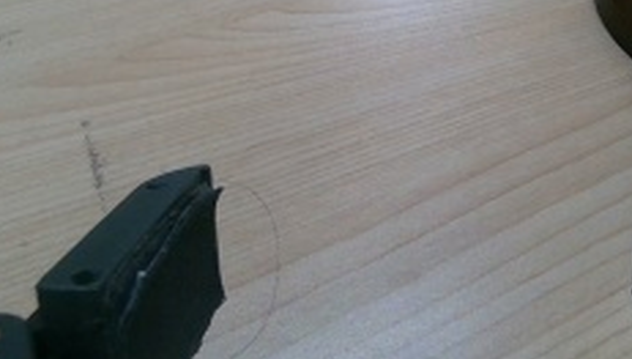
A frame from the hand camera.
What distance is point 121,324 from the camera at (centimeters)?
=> 6.9cm
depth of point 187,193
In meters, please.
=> 0.092m
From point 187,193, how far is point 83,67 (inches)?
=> 6.0in
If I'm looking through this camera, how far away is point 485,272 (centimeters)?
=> 17.6cm
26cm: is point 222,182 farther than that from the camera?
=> No
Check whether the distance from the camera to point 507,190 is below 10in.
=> Yes
